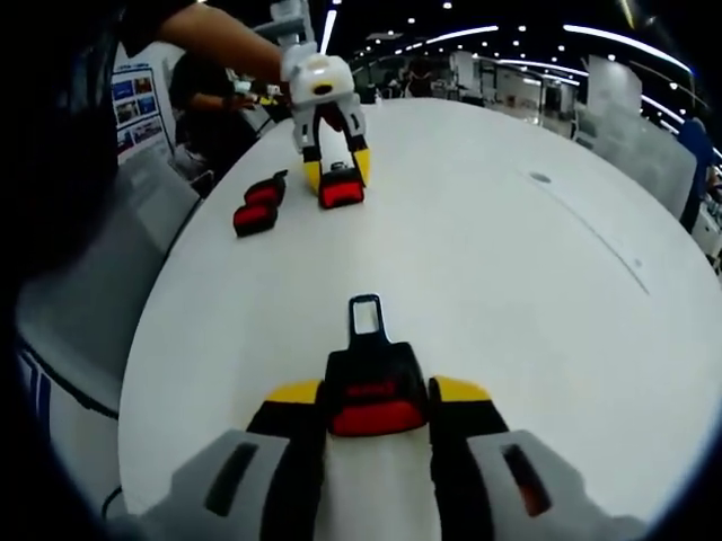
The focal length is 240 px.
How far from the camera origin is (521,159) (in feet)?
1.176

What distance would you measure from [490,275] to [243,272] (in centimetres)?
22.5

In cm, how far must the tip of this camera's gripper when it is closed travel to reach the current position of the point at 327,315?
6.3

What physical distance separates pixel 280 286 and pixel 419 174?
24.7 cm

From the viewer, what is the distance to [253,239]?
0.251 metres

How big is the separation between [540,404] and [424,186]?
270 millimetres

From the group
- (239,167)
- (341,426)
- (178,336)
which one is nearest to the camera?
(341,426)

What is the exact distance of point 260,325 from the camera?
0.166 m

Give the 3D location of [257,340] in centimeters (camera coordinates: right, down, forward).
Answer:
(-8.3, 4.8, 15.7)

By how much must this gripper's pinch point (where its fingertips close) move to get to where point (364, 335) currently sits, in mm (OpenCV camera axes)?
(-7, -26, 14)

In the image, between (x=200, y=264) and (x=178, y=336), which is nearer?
(x=178, y=336)

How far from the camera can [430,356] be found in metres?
0.135

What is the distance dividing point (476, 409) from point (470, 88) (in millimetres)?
6233

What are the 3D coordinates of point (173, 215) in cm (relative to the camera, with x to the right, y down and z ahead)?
(-37.8, -11.5, 32.9)

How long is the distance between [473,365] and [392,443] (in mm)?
66

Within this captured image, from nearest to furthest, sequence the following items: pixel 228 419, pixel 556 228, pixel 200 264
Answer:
pixel 228 419 < pixel 556 228 < pixel 200 264

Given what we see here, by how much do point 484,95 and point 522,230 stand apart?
6151 millimetres

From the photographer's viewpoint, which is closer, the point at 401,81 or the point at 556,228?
the point at 556,228

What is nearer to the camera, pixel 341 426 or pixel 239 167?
pixel 341 426

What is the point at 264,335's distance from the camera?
0.523 ft

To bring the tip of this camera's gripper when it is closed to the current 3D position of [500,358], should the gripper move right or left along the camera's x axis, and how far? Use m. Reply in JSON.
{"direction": "right", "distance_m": 0.077}

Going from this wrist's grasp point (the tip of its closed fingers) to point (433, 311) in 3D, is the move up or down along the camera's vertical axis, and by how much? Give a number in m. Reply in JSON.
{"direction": "up", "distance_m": 0.037}

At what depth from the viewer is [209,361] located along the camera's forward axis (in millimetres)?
146

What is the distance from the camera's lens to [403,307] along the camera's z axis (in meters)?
0.163

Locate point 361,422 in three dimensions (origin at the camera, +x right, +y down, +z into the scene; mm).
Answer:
(-4, 66, 93)

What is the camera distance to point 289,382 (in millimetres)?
133

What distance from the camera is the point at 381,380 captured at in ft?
0.339
